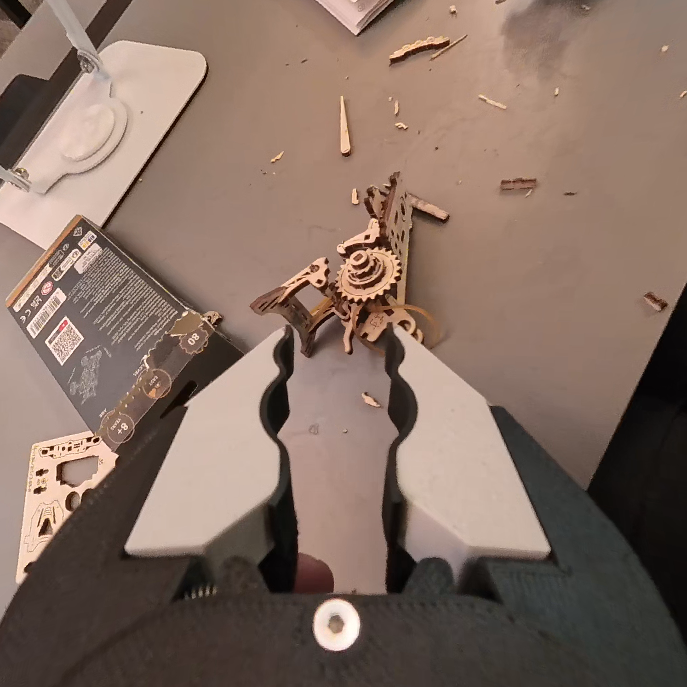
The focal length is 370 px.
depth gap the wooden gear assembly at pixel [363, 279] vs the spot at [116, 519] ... 12 cm
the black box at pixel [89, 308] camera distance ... 26 cm
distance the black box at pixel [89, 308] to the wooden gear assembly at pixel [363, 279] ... 20 cm
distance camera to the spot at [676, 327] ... 20 cm
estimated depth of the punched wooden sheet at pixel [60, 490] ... 24 cm
